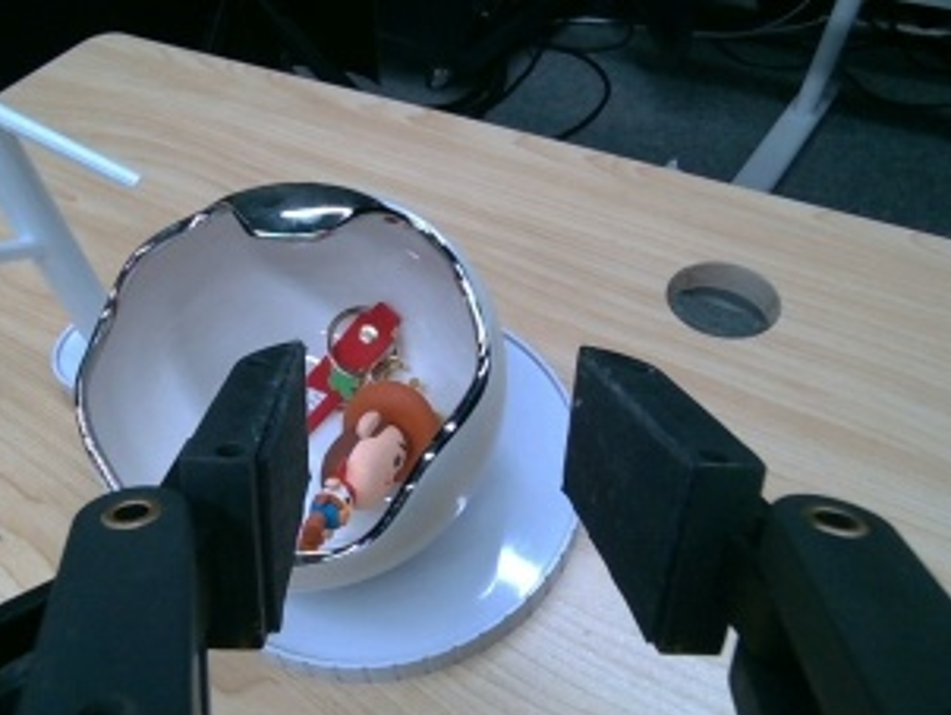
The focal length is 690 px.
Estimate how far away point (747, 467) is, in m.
0.07
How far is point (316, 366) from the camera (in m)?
0.28
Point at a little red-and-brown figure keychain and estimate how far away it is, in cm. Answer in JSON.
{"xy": [392, 420], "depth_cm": 23.1}
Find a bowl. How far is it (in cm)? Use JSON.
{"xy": [307, 263], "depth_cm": 26.9}
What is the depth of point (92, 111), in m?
0.50
